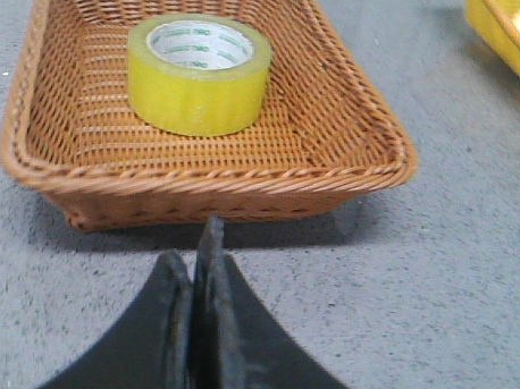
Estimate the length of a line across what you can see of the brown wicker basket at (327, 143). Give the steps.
True size ≈ 24.3 cm
Opposite edges: (9, 94), (372, 85)
Size in pixels = √((372 − 9)² + (94 − 85)²) = 363 px
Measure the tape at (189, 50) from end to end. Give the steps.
True size ≈ 10.2 cm
Opposite edges: (128, 74), (267, 74)
Size in pixels = 267 − 128 = 139 px
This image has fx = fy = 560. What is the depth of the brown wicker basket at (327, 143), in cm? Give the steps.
Depth = focal length × true size / size in pixels = 560 × 24.3 / 363 = 37.5 cm
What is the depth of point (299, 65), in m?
0.466
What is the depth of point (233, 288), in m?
0.098
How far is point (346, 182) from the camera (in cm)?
30.6
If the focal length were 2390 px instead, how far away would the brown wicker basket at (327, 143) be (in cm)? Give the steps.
Depth = focal length × true size / size in pixels = 2390 × 24.3 / 363 = 160.0 cm
